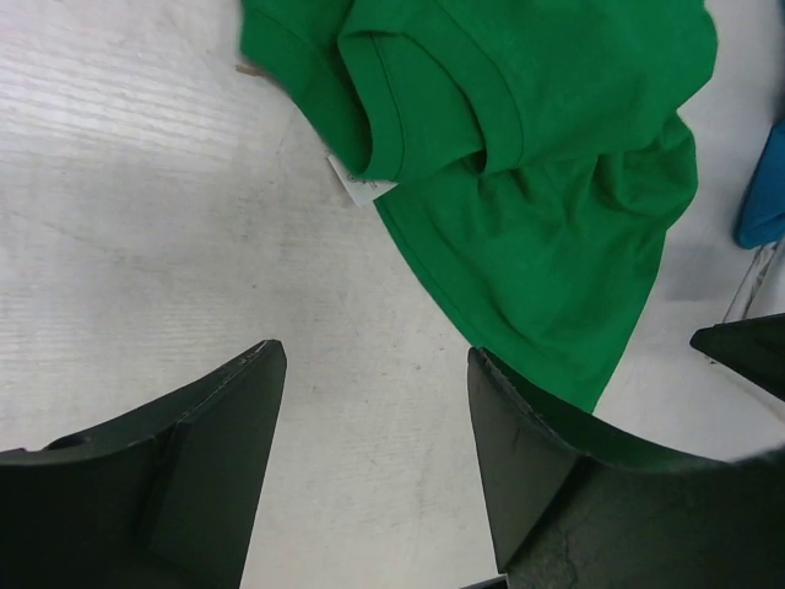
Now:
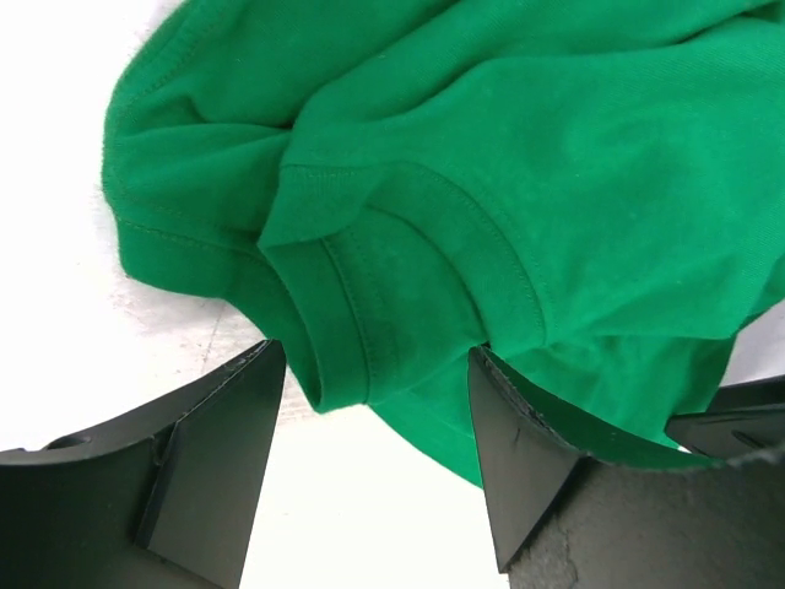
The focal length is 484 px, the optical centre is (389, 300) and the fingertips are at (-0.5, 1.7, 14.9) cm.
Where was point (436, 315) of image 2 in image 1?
[449, 122]
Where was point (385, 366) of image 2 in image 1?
[413, 155]
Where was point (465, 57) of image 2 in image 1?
out of view
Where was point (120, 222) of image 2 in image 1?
[248, 9]
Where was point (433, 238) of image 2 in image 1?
[447, 68]
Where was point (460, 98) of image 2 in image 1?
out of view
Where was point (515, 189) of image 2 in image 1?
[502, 34]
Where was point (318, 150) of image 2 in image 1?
out of view
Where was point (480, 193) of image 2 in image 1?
[478, 37]
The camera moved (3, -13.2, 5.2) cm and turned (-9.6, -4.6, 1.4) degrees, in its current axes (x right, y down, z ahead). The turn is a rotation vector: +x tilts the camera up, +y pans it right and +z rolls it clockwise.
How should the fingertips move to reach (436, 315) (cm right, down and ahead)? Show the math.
Match in image 1: (449, 122)
Lens distortion: small
Without the rotation = (449, 122) rotated by (9.6, 4.6, -1.4) degrees = (490, 17)
Shift in y = 17 - 315 = -298 px
Pixels from centre = 17 - 300 = -283 px
Depth = (focal length · move down - pixels from centre · move ahead) / shift = (484 · (-13.2) - (-283) · 5.2) / (-298) = (-6388.8 - (-1471.6)) / (-298) = -4917.2 / (-298) = 16.5 cm
Right of the camera = (x - centre x) · depth / focal length = (436 - 389) · 16.5 / 484 = 1.6 cm
Down from the camera = (y - centre y) · depth / focal length = (315 - 300) · 16.5 / 484 = 0.5 cm
Offset = (right, down, depth) - fingertips = (1.6, 0.5, 16.5) - (-0.5, 1.7, 14.9) = (2.1, -1.2, 1.6) cm
Between the fingers? no
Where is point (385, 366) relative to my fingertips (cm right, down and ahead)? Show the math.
Match in image 1: (413, 155)
Lens distortion: small
Without the rotation = (413, 155) rotated by (9.6, 4.6, -1.4) degrees = (450, 58)
Shift in y = 58 - 366 = -308 px
Pixels from centre = 58 - 300 = -242 px
Depth = (focal length · move down - pixels from centre · move ahead) / shift = (484 · (-13.2) - (-242) · 5.2) / (-308) = (-6388.8 - (-1258.4)) / (-308) = -5130.4 / (-308) = 16.7 cm
Right of the camera = (x - centre x) · depth / focal length = (385 - 389) · 16.7 / 484 = -0.1 cm
Down from the camera = (y - centre y) · depth / focal length = (366 - 300) · 16.7 / 484 = 2.3 cm
Offset = (right, down, depth) - fingertips = (-0.1, 2.3, 16.7) - (-0.5, 1.7, 14.9) = (0.4, 0.6, 1.8) cm
Between the fingers? maybe
